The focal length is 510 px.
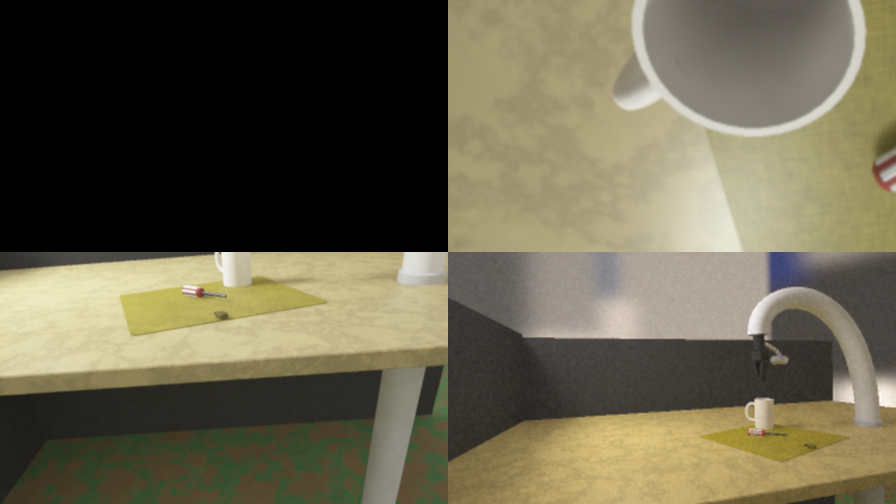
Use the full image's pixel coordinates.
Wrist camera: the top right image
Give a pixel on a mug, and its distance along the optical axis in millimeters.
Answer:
(748,13), 242 millimeters

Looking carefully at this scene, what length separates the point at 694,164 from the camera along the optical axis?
31.6cm

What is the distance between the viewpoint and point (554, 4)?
0.28 m

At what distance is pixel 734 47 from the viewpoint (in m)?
0.21

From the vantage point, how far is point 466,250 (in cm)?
39.5

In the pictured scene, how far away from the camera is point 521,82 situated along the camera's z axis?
30.7cm

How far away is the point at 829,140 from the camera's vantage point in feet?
0.94

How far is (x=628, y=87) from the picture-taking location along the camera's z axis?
0.18 metres
